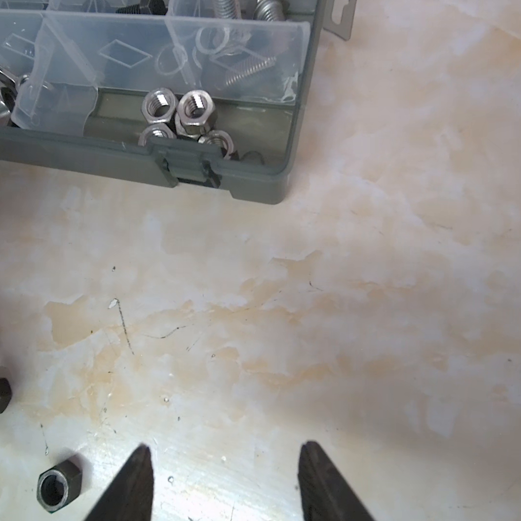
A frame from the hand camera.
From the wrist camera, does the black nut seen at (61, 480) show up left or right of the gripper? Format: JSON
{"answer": "left"}
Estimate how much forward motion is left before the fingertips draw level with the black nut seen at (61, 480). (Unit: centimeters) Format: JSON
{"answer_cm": 5.9}
